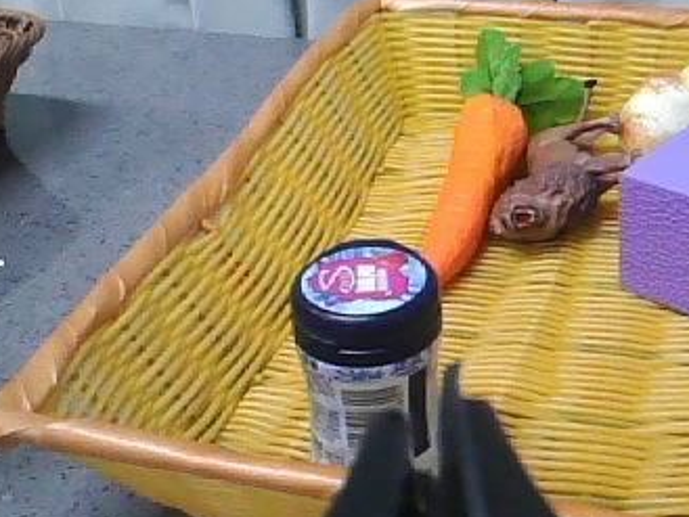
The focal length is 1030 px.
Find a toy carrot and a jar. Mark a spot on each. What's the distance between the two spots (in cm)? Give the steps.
Toy carrot: pixel (516, 101), depth ≈ 56.7 cm
Jar: pixel (367, 296), depth ≈ 31.8 cm
Gap in the image plane ≈ 11.0 cm
Depth gap = 56.7 - 31.8 = 24.9 cm
Straight-line distance = √(gap in the image plane² + depth gap²) = √(11.0² + 24.9²) = 27.2 cm
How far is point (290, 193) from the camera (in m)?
0.487
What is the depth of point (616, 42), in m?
0.583
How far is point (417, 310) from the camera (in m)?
0.318
